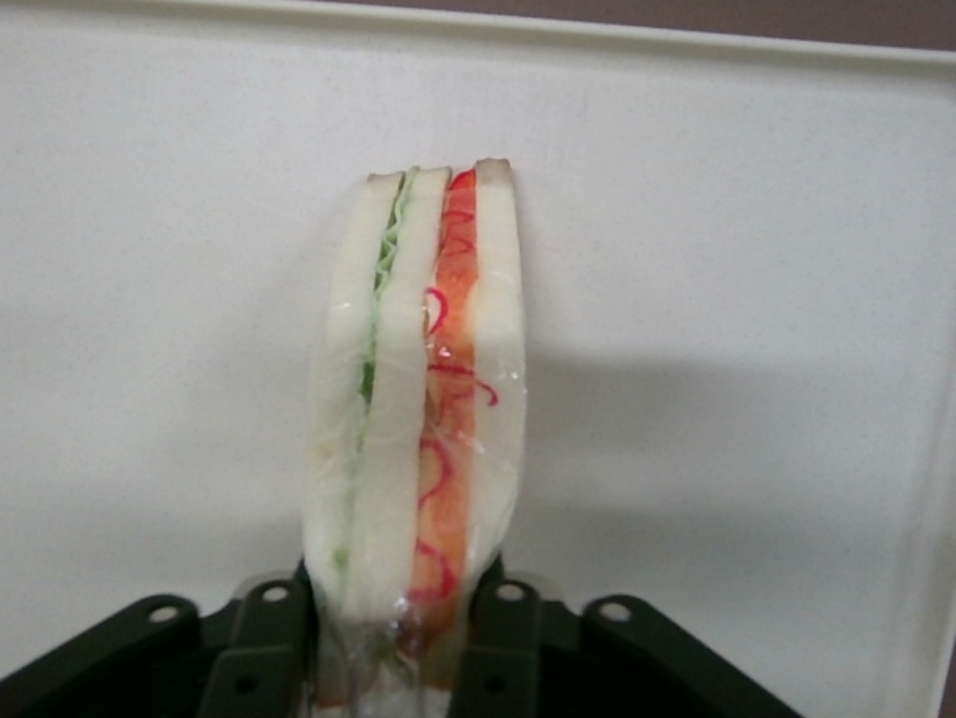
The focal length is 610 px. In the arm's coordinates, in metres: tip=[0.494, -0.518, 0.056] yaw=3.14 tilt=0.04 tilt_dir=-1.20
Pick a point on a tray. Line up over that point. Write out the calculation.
Tray: pixel (738, 214)
Where the gripper would land: (412, 544)
Gap right in the image ≈ 0.105 m
Gap up in the image ≈ 0.090 m
Image right, in the arm's axes = (cos(yaw), sin(yaw)) = (cos(3.14), sin(3.14)) = (-1.000, 0.002)
Image up, in the arm's axes = (-sin(yaw), cos(yaw)) = (-0.002, -1.000)
Move = gap right · image right + gap up · image up = 0.105 · (-1.000, 0.002) + 0.090 · (-0.002, -1.000) = (-0.105, -0.090) m
Goal = tip + move = (0.494, -0.518) + (-0.105, -0.090) = (0.389, -0.608) m
Length of the move = √((-0.105)² + (-0.090)²) = 0.138 m
Lined up already (within 0.02 m)? 0.138 ≥ 0.02, so no
